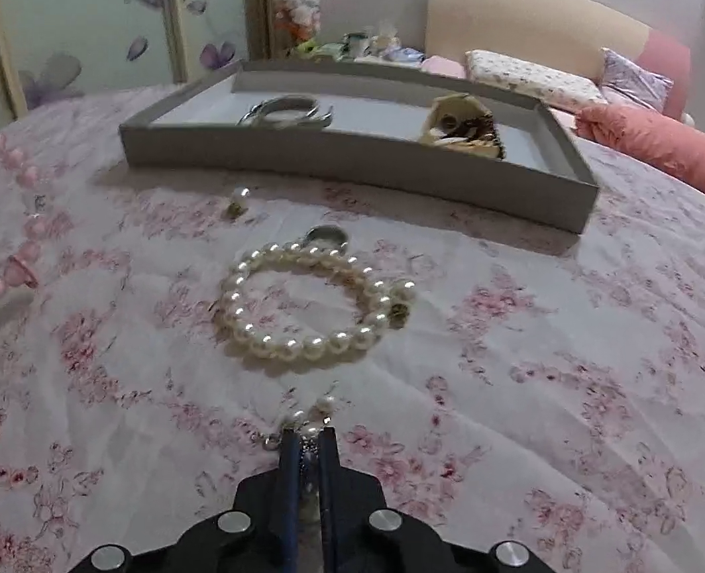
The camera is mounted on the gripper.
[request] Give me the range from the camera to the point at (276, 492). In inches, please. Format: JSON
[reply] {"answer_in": 3}
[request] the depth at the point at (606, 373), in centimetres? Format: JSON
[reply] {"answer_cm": 15}
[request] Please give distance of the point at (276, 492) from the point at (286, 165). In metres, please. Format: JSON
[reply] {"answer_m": 0.21}
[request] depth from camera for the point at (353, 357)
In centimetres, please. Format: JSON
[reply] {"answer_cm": 15}
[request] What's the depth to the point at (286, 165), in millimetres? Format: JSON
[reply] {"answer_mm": 247}
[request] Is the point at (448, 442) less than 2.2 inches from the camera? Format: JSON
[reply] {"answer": false}
